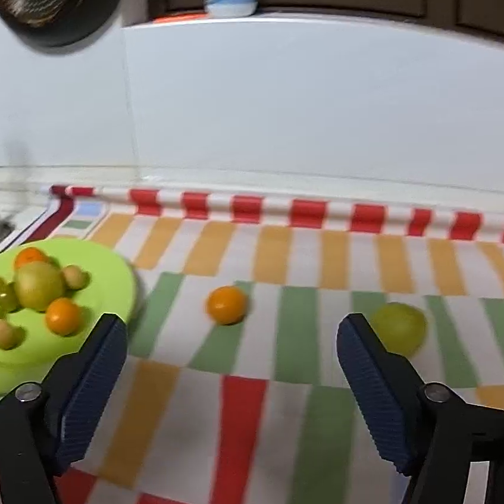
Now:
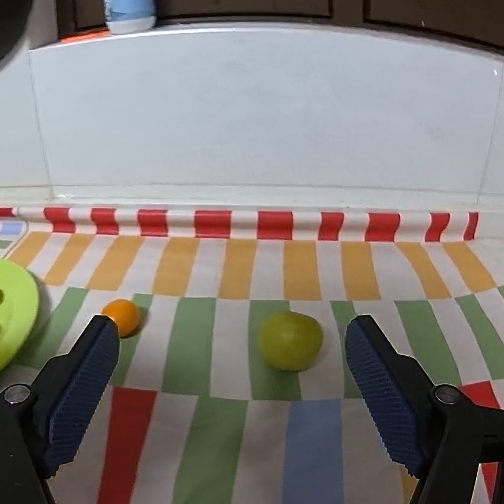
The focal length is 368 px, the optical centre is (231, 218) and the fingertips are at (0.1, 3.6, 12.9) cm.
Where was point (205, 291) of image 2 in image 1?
[305, 281]
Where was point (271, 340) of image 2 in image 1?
[384, 330]
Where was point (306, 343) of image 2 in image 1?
[417, 333]
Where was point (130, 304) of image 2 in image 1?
[235, 291]
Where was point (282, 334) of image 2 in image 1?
[396, 325]
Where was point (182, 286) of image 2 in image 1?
[282, 275]
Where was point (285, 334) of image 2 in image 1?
[400, 325]
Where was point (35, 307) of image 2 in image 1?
[131, 291]
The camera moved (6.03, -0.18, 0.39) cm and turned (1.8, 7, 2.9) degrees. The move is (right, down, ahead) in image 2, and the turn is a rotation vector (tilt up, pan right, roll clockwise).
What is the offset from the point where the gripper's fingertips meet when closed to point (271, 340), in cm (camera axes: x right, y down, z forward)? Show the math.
In image 1: (384, 330)
Lens distortion: too large to triangulate
Estimated depth ≈ 26.8 cm
Right of the camera ≈ 3.0 cm
Down from the camera ≈ 9.3 cm
Offset = (right, down, depth) - fingertips = (3.0, 9.3, 26.8) - (0.1, 3.6, 12.9) = (2.9, 5.7, 13.9) cm
Between the fingers? no
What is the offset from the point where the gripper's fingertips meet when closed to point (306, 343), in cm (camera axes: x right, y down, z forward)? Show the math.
In image 1: (417, 333)
Lens distortion: too large to triangulate
Estimated depth ≈ 25.9 cm
Right of the camera ≈ 5.5 cm
Down from the camera ≈ 9.2 cm
Offset = (right, down, depth) - fingertips = (5.5, 9.2, 25.9) - (0.1, 3.6, 12.9) = (5.4, 5.6, 13.0) cm
Between the fingers? no
